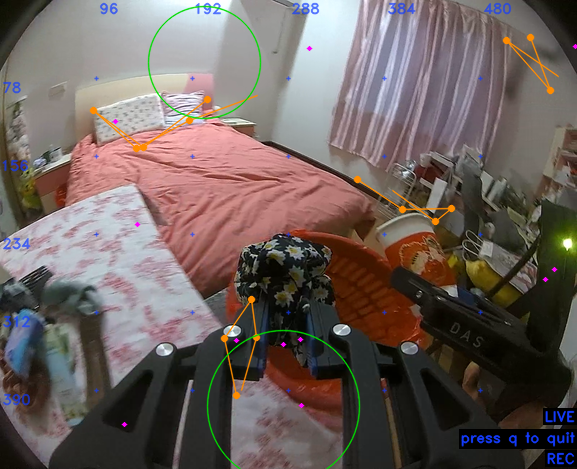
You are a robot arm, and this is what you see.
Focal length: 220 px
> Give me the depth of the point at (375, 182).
2.317 meters
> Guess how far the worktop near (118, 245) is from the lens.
0.250 meters
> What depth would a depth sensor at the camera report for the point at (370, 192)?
2.395 meters
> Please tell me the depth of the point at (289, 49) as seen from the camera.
2.248 meters
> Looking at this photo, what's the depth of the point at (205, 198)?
0.867 meters
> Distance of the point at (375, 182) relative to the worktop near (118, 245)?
2.483 meters
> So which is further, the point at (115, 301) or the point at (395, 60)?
The point at (395, 60)
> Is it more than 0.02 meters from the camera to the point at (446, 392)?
Yes
